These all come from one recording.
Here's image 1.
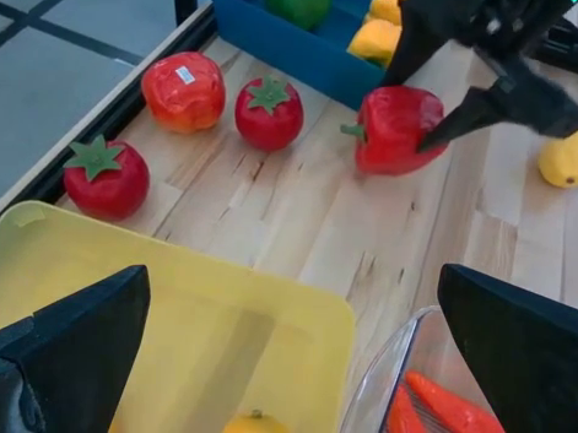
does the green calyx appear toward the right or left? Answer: left
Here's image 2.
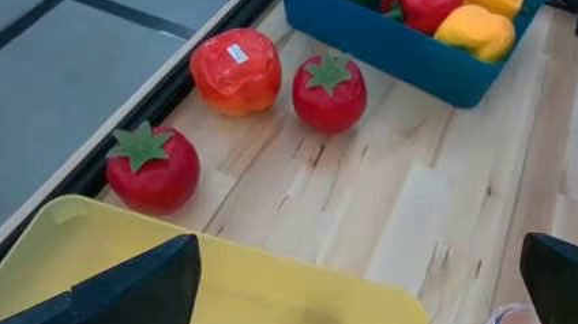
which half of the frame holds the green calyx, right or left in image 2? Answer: left
